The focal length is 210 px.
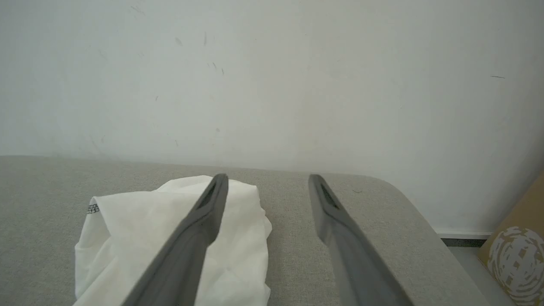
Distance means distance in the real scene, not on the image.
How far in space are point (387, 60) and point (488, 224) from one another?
2.303 feet

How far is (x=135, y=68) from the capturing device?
1.652ft

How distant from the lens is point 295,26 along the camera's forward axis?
443 millimetres

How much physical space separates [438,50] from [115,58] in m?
0.738

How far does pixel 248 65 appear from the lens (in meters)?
0.486

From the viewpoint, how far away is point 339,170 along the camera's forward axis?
613mm

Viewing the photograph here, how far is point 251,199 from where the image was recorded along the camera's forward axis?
10.08 inches

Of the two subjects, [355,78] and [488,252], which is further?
[488,252]

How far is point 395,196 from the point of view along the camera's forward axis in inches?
17.40

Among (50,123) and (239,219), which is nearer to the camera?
(239,219)

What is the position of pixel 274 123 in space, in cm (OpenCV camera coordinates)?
(0.6, -7.6, 55.3)

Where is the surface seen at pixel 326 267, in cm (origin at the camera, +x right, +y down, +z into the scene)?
(6.9, 14.7, 27.0)

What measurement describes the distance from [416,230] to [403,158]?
284 mm

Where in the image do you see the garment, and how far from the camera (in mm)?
(137, 235), 182 mm

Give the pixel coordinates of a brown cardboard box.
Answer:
[517,252]

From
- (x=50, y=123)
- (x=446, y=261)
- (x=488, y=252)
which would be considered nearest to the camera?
(x=446, y=261)

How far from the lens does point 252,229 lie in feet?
0.820

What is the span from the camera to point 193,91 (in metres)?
0.523

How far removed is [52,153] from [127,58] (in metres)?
0.450
